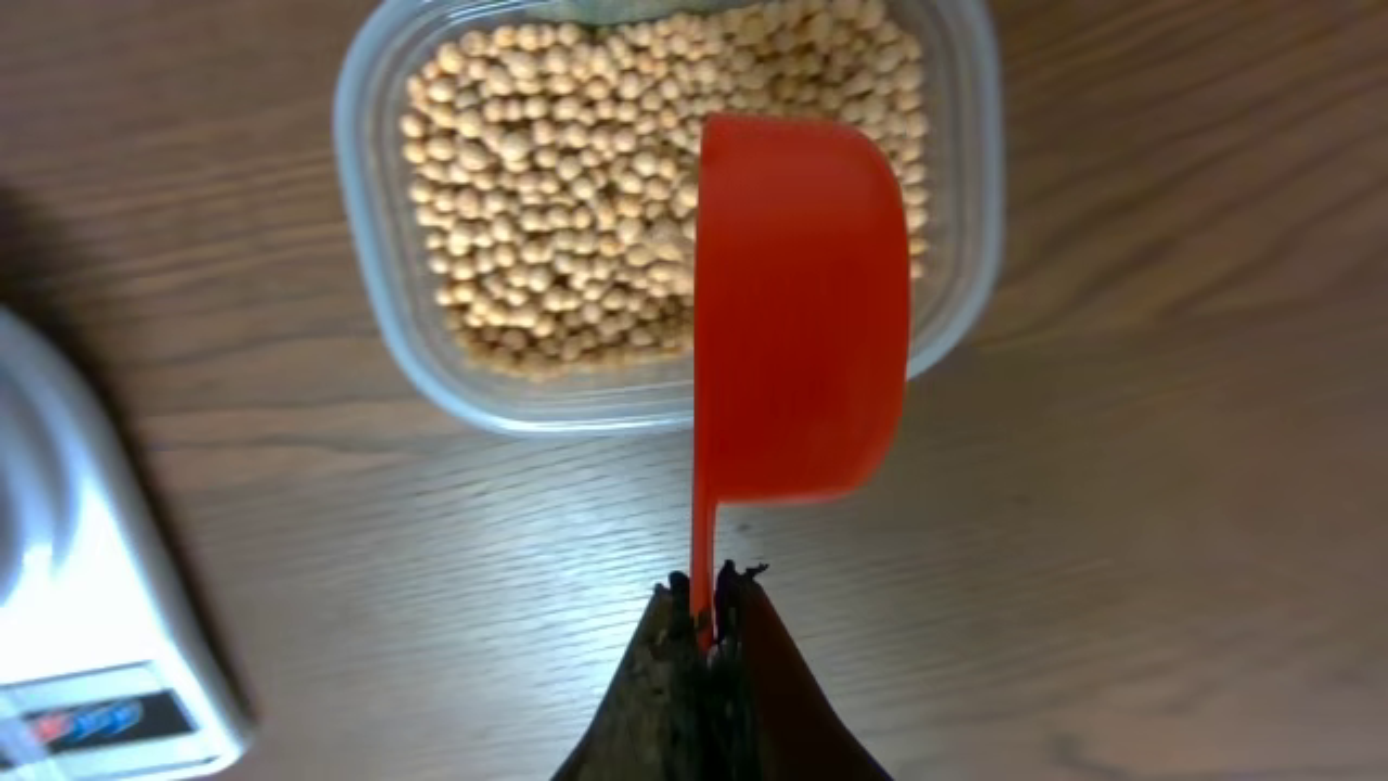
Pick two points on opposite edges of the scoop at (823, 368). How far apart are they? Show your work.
Physical size ≈ 3.0 cm
Opposite edges: (694, 367), (904, 370)
Size in pixels = sqrt((904 - 694)^2 + (370 - 367)^2) = 210 px
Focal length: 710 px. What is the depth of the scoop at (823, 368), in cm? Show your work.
Distance from the camera = focal length * physical size / size in pixels = 710 * 3.0 / 210 = 10.1 cm
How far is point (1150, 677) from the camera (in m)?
0.302
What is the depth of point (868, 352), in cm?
9.6
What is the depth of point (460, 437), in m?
0.263
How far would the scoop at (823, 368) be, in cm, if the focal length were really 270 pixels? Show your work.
Distance from the camera = focal length * physical size / size in pixels = 270 * 3.0 / 210 = 3.9 cm
